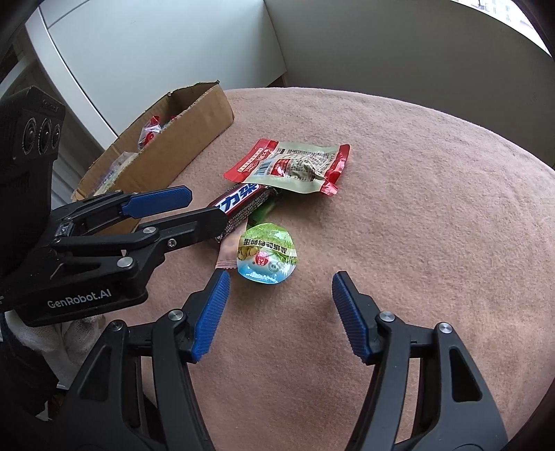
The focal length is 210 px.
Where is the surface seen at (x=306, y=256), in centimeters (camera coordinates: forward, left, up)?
(14.5, -1.9, -2.5)

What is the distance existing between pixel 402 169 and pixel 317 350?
0.16 m

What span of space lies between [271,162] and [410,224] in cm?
12.3

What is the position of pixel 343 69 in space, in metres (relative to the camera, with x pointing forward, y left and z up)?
(0.550, -0.212, 0.490)

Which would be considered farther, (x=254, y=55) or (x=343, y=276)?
(x=254, y=55)

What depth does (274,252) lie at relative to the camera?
0.13 meters

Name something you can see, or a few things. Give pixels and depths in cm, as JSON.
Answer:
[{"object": "jelly cup", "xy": [266, 257], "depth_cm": 13.1}]

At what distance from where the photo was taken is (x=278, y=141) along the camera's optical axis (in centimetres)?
22.1

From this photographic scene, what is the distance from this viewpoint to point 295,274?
139mm

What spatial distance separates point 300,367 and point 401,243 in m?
0.10

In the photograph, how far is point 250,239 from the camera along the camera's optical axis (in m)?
0.14

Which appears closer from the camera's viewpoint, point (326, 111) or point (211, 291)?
point (211, 291)

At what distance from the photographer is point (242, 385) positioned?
0.10 meters

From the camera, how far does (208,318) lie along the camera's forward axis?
0.265 feet

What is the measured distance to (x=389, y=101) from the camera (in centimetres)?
21.3

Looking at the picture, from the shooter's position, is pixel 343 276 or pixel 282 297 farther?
pixel 282 297

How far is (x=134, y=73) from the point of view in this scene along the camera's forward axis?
281 mm

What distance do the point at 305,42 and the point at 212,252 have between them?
0.72m
